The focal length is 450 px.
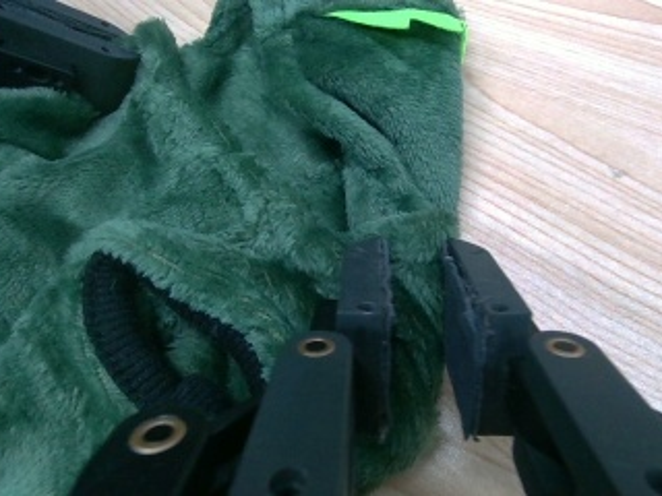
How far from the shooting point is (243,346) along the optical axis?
8.4 centimetres

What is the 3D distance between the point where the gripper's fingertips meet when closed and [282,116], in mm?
59

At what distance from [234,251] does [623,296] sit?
92 millimetres

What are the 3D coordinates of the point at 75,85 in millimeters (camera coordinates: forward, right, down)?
(139, -75, -48)

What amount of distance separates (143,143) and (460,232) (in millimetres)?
89

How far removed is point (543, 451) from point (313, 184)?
7.7cm

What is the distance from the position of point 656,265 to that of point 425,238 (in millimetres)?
62

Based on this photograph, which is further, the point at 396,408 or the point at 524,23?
the point at 524,23

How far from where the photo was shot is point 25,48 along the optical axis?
132 mm

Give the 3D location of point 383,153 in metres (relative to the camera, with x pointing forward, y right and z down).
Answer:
(0.100, 0.012, -0.021)

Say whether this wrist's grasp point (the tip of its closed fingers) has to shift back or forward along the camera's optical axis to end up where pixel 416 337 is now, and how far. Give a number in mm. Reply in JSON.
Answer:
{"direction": "back", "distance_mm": 24}

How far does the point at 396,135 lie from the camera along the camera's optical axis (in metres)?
0.104

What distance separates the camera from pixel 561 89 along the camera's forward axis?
0.131 metres

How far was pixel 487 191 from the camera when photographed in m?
0.123

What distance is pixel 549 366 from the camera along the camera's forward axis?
2.48 inches

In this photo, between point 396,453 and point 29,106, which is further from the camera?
point 29,106

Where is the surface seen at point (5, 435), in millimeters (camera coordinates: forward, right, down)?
(86, -58, 34)

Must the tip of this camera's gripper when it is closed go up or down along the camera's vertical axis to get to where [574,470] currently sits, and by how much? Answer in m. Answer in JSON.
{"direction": "down", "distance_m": 0.017}

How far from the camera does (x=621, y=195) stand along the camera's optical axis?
0.370ft

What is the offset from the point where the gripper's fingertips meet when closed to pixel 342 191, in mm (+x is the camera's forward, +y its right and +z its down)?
(0, -17, -23)

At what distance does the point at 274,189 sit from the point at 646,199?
9.6cm

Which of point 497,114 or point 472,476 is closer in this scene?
point 472,476

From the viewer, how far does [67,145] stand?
0.142m

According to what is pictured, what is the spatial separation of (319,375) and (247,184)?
0.175 feet

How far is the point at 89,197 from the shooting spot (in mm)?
114
